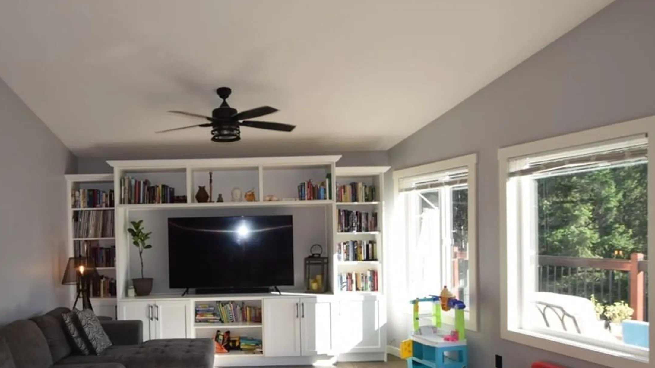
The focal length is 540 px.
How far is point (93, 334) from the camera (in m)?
4.316
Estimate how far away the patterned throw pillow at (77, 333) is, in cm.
423.8
